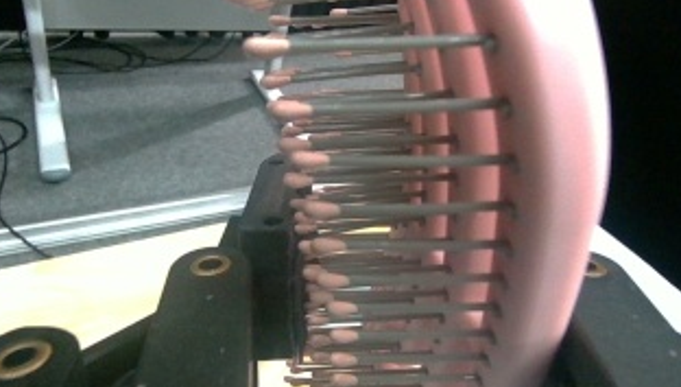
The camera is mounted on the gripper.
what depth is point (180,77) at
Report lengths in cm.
174.3 cm
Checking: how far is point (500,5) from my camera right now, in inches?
1.9 in
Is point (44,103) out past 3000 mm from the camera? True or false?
false
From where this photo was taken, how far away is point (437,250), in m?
0.067 m
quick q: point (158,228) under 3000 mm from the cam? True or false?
true
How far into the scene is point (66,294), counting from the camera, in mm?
313 mm
